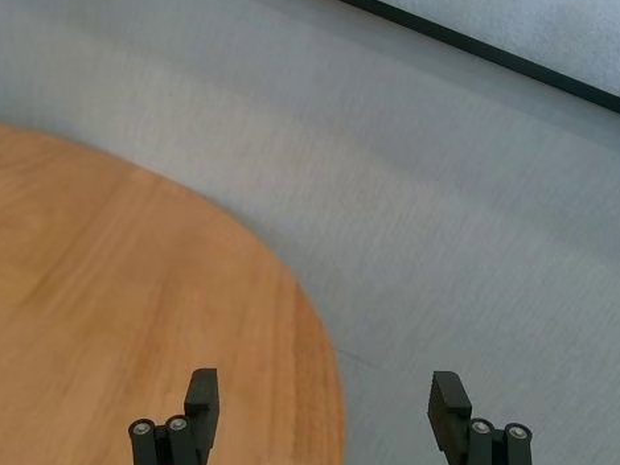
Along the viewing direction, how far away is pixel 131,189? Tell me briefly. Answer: It's about 54.1 centimeters away.
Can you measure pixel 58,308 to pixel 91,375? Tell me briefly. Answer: I'd say 6.7 centimeters.
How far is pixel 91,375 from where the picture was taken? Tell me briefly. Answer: The depth is 31.6 centimeters.
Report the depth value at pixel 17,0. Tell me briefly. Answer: Somewhere near 55.6 centimeters.
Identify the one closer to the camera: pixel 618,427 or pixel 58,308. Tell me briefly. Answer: Looks like pixel 58,308.
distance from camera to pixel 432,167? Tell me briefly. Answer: The camera is 51.9 centimeters from pixel 432,167.
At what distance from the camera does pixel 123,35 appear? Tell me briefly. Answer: Close to 54.3 centimeters.
